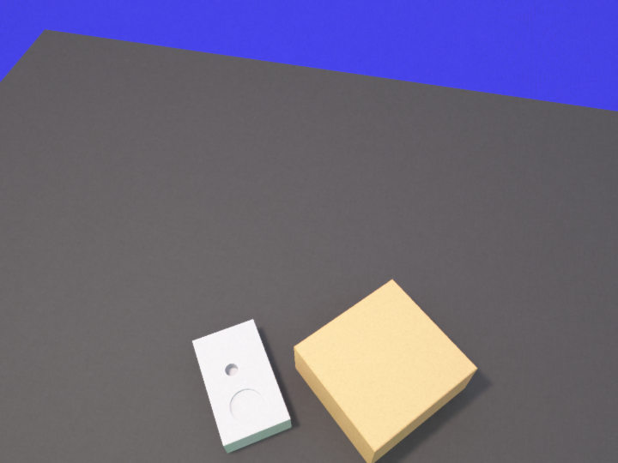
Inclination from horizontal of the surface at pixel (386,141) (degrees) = 0
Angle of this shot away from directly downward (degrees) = 35
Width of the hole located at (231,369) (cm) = 1.0
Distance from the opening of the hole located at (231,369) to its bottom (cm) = 1.0
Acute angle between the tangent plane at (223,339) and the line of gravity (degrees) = 90
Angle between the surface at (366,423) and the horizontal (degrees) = 0
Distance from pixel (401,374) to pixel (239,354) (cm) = 12.6
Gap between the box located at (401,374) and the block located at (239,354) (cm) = 2.0
